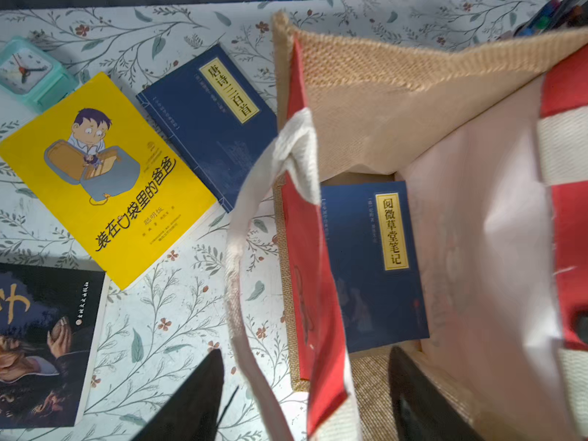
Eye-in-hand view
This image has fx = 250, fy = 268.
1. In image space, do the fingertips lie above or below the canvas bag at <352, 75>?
below
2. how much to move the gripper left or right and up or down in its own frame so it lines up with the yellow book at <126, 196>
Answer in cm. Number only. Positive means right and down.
(-20.9, 2.1)
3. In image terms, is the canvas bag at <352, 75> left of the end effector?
no
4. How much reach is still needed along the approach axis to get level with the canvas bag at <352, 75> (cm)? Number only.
8.4
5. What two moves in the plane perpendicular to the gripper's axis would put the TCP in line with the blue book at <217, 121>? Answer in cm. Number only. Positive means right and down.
(-11.4, -4.9)
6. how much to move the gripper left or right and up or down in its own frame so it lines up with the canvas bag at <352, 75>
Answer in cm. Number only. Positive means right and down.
(2.5, -9.3)
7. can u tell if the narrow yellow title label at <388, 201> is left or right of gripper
right
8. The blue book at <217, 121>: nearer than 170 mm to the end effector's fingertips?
no
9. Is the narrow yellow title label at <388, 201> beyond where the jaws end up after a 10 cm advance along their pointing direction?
yes
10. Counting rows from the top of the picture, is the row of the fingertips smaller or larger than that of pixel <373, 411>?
smaller
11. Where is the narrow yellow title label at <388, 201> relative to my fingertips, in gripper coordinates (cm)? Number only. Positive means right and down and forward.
(10.6, 3.1, 22.1)
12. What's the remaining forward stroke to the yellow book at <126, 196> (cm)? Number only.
21.0
